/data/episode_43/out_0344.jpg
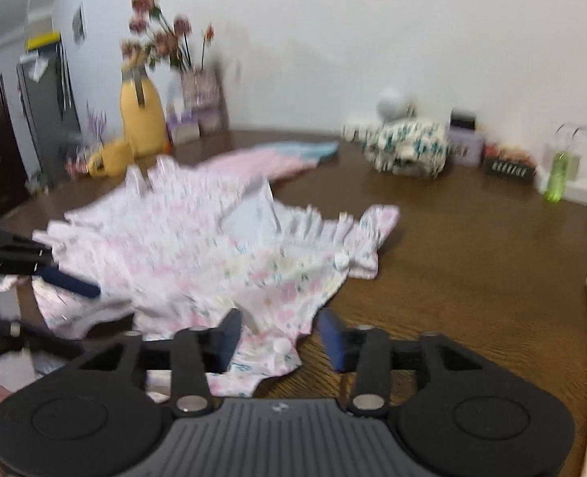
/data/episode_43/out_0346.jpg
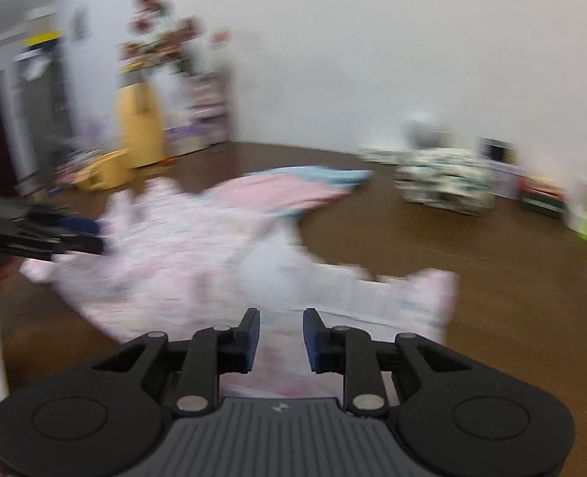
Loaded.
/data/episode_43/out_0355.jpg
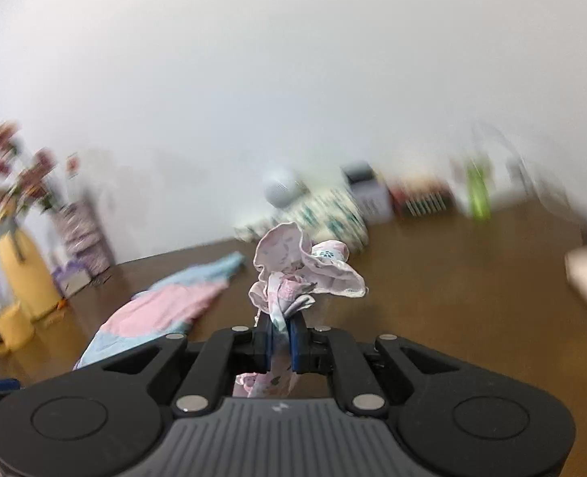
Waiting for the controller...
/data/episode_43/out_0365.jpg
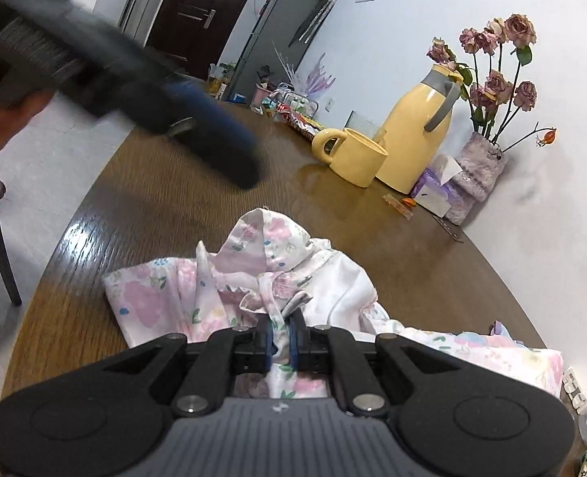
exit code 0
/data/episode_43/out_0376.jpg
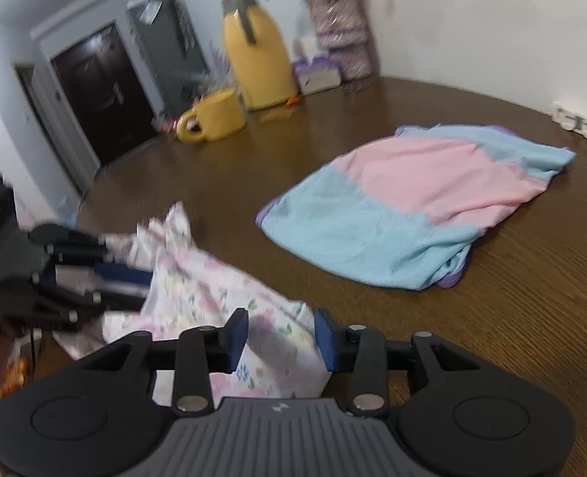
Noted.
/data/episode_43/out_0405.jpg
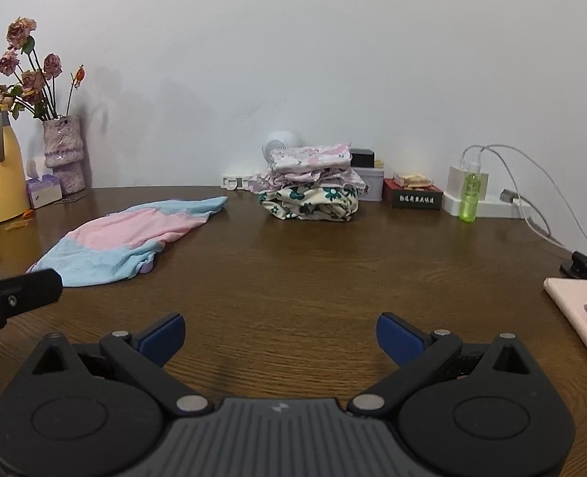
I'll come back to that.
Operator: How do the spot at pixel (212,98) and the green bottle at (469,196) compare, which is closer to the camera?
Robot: The green bottle at (469,196).
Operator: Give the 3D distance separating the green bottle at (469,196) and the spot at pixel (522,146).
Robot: 25.7 centimeters.
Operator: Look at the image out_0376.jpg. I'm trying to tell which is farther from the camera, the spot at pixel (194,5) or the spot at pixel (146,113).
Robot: The spot at pixel (146,113).
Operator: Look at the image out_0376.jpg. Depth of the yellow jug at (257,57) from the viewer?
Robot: 57.9 centimeters.
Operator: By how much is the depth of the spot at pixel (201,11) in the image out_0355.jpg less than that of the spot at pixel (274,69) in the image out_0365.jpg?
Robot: 196.7 centimeters.
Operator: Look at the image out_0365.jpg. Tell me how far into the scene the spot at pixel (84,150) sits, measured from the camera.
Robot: 138.9 centimeters.
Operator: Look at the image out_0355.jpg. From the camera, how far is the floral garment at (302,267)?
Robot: 14.3 centimeters.
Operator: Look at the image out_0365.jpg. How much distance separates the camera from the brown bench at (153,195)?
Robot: 25.0 centimeters.
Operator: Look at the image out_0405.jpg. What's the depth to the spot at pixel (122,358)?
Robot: 6.9 centimeters.
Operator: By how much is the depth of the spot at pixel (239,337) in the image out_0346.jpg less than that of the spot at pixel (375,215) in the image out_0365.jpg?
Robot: 36.4 centimeters.
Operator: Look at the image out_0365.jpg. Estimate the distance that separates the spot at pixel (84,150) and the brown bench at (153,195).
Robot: 164.0 centimeters.
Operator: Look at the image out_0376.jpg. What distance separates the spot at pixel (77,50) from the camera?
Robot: 276.6 centimeters.
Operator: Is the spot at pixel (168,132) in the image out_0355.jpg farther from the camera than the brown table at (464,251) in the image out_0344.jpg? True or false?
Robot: True.
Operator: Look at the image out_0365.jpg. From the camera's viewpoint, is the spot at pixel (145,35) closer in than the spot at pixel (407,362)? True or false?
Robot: False.
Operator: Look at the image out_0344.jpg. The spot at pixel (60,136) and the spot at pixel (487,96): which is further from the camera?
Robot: The spot at pixel (60,136).
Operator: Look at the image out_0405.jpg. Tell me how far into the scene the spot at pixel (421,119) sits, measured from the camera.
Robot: 56.9 centimeters.
